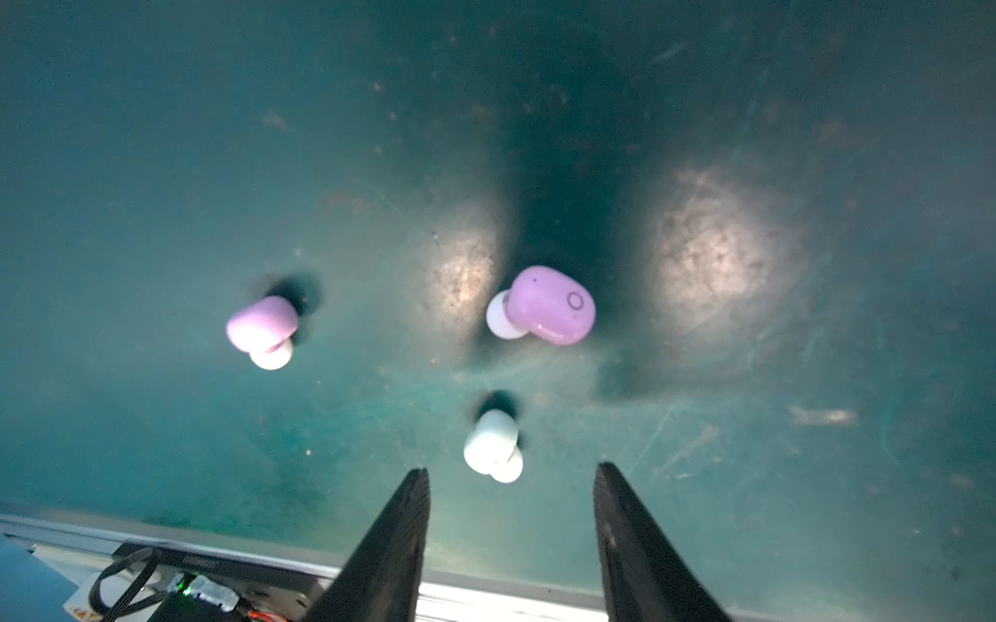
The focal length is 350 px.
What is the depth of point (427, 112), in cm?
7.9
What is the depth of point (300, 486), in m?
0.18
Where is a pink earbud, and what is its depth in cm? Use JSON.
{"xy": [548, 307], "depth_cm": 8.1}
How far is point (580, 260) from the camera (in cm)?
8.8
